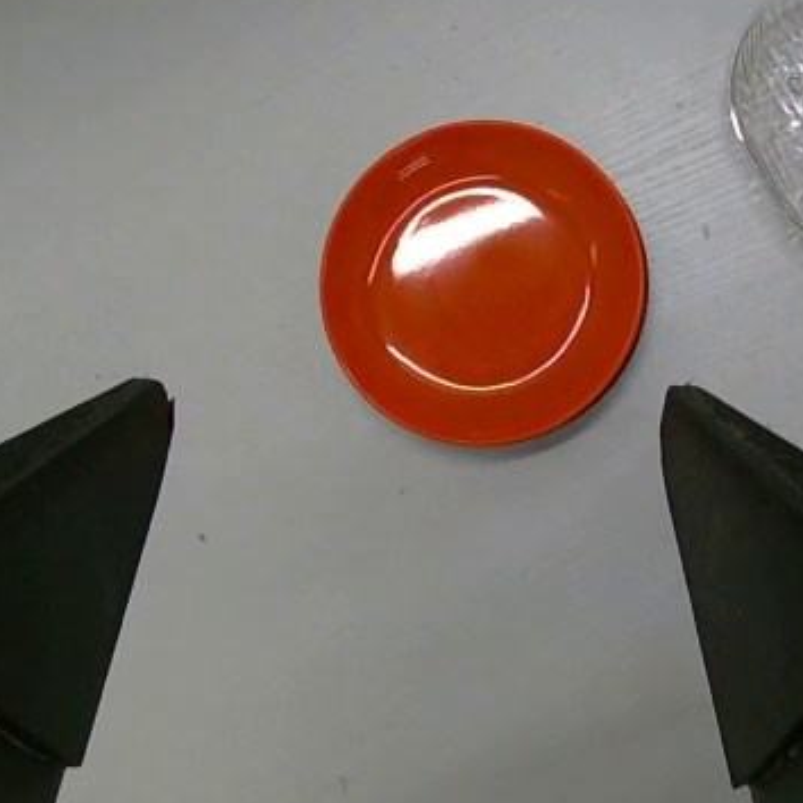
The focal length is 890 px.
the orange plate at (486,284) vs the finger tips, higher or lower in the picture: Higher
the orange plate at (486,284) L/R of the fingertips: Right
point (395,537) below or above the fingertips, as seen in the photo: Below
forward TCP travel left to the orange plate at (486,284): 19.4 centimetres
